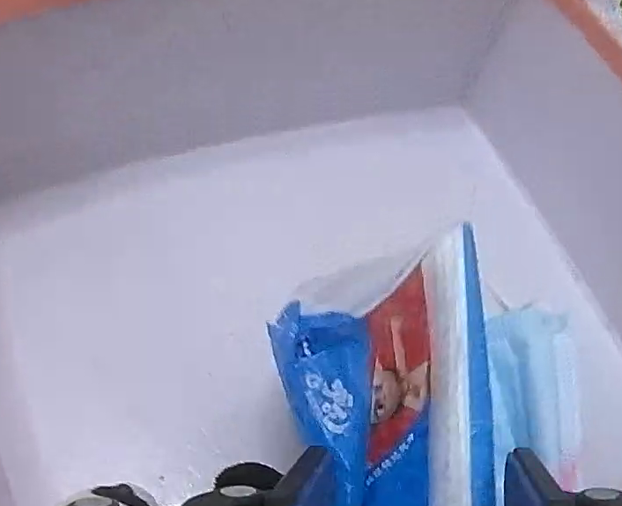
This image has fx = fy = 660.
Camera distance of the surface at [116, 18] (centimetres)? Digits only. 24.3
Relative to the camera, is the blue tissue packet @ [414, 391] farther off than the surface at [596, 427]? No.
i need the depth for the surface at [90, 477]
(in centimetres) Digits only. 23.5
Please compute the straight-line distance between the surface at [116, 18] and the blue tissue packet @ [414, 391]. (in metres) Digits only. 0.186
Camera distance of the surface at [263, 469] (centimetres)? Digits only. 24.7
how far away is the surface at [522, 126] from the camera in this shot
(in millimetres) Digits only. 343
